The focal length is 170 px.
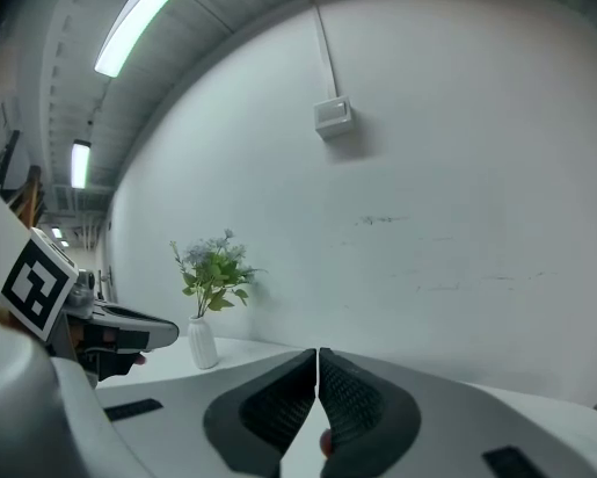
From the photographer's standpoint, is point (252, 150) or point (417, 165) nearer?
point (417, 165)

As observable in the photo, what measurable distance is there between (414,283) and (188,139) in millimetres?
1087

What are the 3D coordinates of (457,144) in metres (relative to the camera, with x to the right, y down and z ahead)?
(0.316, -0.209, 0.260)

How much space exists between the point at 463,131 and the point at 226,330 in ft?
2.823

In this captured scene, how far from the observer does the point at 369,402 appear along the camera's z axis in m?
0.052

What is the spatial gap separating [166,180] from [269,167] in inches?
30.43

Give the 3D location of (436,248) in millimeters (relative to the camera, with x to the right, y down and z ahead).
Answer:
(262, 12, 274)

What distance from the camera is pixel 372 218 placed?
13.45 inches

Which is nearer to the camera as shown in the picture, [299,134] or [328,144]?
[328,144]

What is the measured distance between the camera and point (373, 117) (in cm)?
35.0

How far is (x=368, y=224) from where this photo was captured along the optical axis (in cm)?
34.5

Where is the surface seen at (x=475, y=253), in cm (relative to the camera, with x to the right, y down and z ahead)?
(33.2, 1.6, 23.4)

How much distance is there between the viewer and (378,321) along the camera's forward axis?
316 millimetres

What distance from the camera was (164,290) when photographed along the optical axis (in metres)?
0.833

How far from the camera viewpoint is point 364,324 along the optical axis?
12.97 inches

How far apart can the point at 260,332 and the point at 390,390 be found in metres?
0.494

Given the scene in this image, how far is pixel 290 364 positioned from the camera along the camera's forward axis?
83mm

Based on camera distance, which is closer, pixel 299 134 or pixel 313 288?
pixel 313 288

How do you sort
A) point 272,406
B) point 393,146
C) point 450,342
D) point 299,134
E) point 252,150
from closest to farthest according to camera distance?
point 272,406 → point 450,342 → point 393,146 → point 299,134 → point 252,150

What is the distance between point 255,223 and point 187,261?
209 mm

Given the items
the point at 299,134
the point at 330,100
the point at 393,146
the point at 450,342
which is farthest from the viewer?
the point at 299,134

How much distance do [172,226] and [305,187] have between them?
0.726 meters

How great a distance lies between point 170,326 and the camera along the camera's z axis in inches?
6.54
